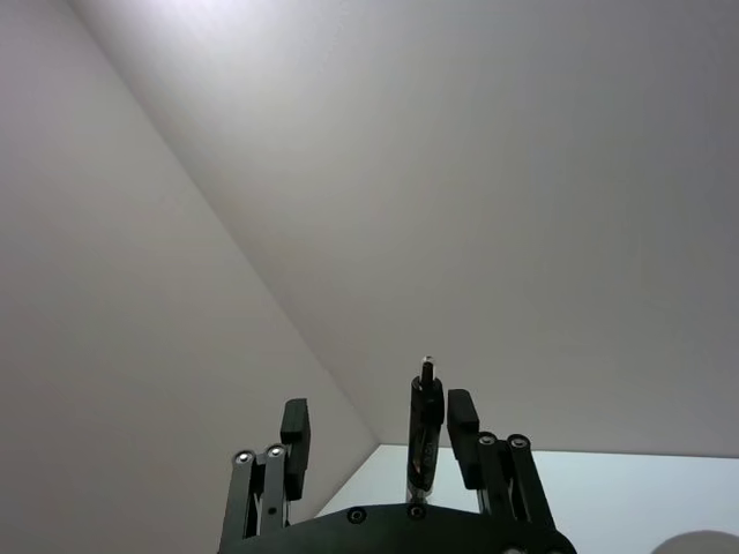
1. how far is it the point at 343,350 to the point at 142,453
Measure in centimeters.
Estimated: 39.2 centimeters.
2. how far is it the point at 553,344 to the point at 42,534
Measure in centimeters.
Estimated: 78.2 centimeters.
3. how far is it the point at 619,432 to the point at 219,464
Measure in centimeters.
Estimated: 66.4 centimeters.
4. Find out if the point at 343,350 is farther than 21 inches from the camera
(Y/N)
Y
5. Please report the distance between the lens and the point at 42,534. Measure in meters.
Looks like 0.669 meters.
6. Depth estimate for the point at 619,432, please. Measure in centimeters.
It's 57.8 centimeters away.
